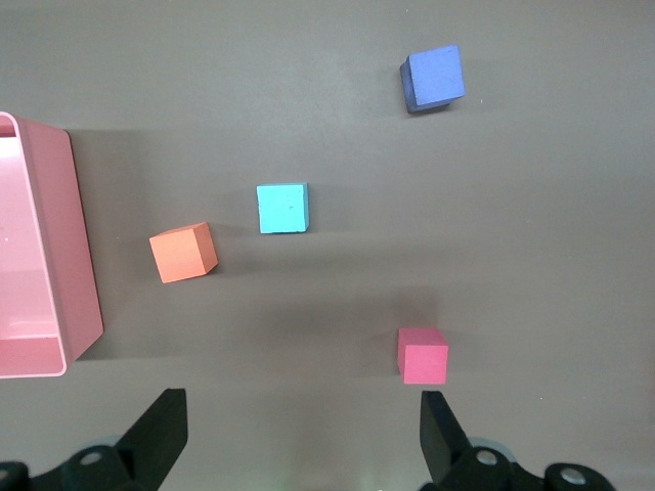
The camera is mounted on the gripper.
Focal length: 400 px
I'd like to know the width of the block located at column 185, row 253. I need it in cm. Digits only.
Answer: 7.8
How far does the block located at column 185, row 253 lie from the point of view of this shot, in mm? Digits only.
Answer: 509
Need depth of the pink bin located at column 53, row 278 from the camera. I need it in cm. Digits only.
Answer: 48.4
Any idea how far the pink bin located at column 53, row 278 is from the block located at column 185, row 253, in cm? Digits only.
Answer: 16.0
